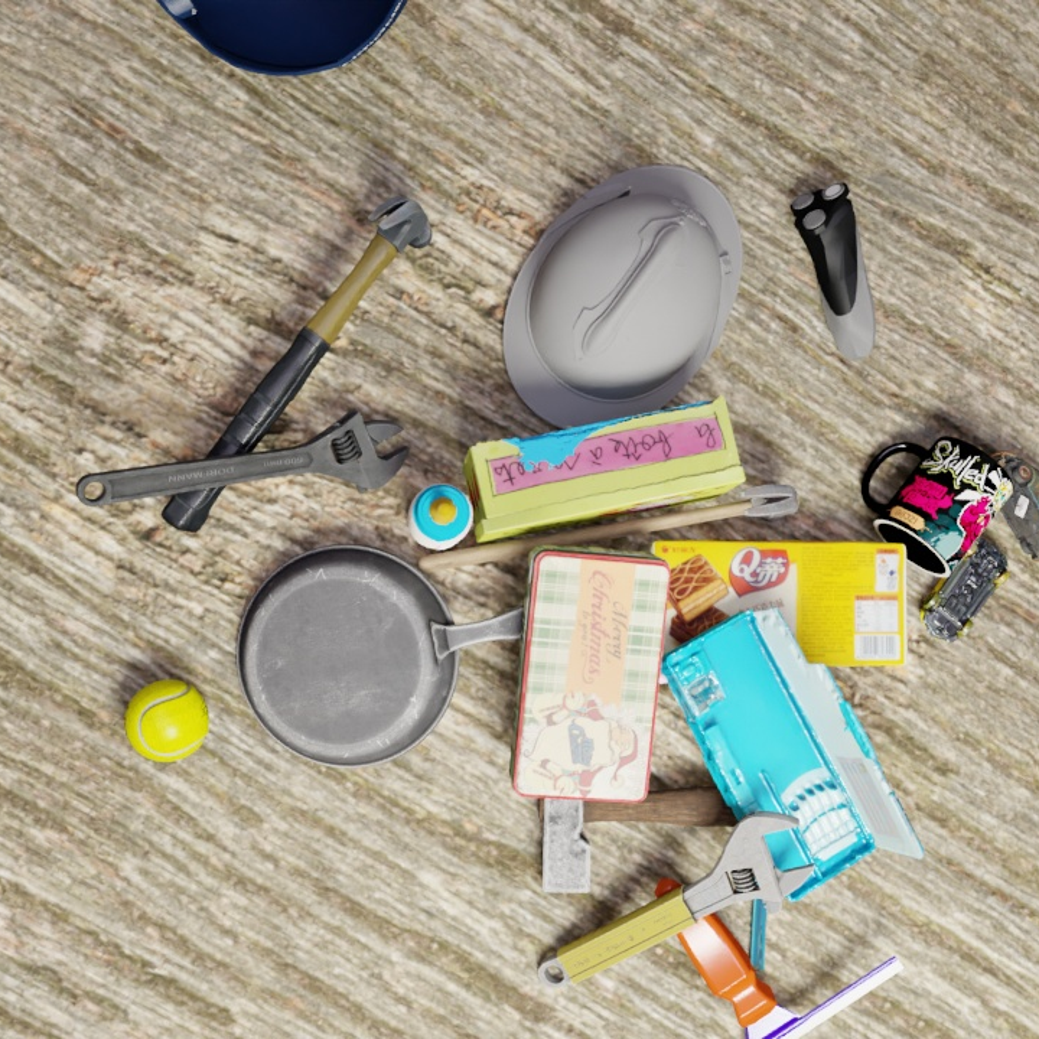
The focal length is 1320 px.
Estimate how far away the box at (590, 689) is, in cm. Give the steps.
Endpoints: (600, 553), (579, 800)
True size: about 20.1 cm
Size in pixels = sqrt((600 - 579)^2 + (800 - 553)^2) = 248 px
Depth = focal length * true size / size in pixels = 1320 * 20.1 / 248 = 107.0 cm
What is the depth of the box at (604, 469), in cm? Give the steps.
Endpoints: (468, 495), (737, 442)
True size: about 23.0 cm
Size in pixels = sqrt((737 - 468)^2 + (495 - 442)^2) = 274 px
Depth = focal length * true size / size in pixels = 1320 * 23.0 / 274 = 110.8 cm
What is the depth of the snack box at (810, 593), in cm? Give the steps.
Endpoints: (669, 602), (907, 605)
True size: about 20.9 cm
Size in pixels = sqrt((907 - 669)^2 + (605 - 602)^2) = 238 px
Depth = focal length * true size / size in pixels = 1320 * 20.9 / 238 = 115.9 cm
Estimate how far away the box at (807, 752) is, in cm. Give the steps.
Endpoints: (722, 622), (845, 868)
True size: about 21.9 cm
Size in pixels = sqrt((845 - 722)^2 + (868 - 622)^2) = 275 px
Depth = focal length * true size / size in pixels = 1320 * 21.9 / 275 = 105.1 cm
